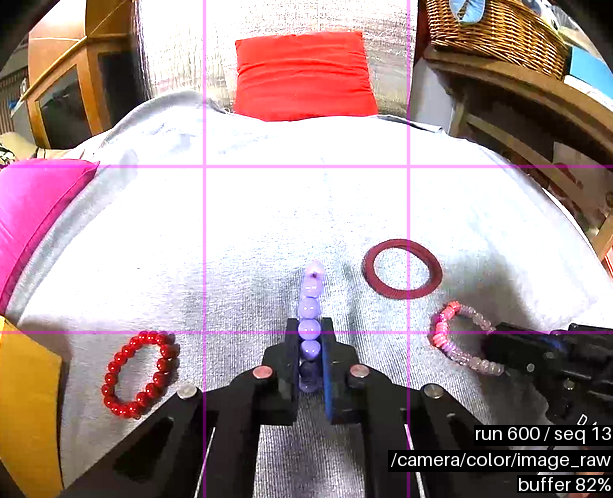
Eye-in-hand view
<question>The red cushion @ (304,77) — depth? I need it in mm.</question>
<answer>About 549 mm</answer>
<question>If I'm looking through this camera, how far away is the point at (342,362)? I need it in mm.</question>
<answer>About 84 mm</answer>
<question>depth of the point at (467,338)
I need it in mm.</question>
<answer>About 117 mm</answer>
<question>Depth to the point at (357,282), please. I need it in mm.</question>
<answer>About 149 mm</answer>
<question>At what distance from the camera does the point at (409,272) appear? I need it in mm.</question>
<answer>About 152 mm</answer>
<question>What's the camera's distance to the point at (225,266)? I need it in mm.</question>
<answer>About 166 mm</answer>
